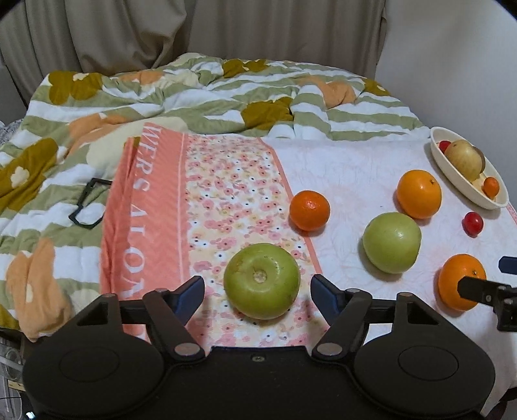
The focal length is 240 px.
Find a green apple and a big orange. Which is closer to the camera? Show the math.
Green apple: at (262, 273), depth ~ 14.7 cm
Big orange: at (419, 193), depth ~ 21.5 cm
Compare the depths: 14.7 < 21.5
Closer to the camera: green apple
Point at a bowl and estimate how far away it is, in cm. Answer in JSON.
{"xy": [456, 178], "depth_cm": 26.4}
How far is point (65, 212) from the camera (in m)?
0.432
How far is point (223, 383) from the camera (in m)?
0.049
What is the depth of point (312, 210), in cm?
20.4
